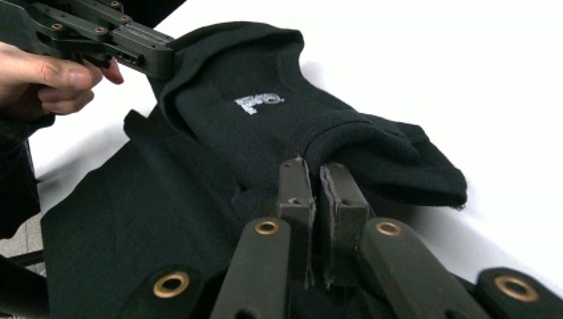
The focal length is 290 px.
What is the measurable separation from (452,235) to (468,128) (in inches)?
2.79

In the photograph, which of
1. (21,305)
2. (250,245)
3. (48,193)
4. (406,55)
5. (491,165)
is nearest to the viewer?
(250,245)

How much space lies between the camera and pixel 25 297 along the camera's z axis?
416 mm

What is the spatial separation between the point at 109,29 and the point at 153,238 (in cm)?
16.3

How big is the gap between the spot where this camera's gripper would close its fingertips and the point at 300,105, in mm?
55

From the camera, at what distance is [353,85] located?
233 millimetres

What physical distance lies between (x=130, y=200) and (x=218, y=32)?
0.170m

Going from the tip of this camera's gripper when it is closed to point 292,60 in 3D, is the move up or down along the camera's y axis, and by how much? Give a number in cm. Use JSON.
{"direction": "up", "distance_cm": 7.4}

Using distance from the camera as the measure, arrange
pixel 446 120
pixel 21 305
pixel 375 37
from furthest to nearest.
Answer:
1. pixel 21 305
2. pixel 375 37
3. pixel 446 120

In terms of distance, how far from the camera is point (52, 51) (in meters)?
0.198

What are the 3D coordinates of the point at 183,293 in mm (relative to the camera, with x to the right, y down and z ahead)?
(-17, 23, 50)

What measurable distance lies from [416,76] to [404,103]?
2.7 cm

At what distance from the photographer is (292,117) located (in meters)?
0.140

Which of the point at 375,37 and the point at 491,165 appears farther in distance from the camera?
the point at 375,37

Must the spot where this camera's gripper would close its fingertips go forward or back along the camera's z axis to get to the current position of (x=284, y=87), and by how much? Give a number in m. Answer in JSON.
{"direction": "forward", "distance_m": 0.068}

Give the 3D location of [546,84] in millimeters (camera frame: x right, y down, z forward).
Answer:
(162, -46, 175)

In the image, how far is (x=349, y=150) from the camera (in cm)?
10.8

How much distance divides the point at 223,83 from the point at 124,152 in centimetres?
18.7

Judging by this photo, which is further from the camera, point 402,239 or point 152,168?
point 152,168

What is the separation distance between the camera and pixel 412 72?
21.9 cm

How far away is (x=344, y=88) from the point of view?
23.6 centimetres

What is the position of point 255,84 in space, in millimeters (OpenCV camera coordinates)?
(-16, -47, 181)

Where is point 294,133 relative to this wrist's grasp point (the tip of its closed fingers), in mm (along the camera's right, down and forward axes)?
(-3, -17, 10)

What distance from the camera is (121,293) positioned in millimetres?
216

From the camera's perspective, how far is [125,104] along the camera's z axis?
370 millimetres

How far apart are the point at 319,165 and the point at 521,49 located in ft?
0.635

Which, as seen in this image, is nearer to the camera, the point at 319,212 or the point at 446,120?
the point at 319,212
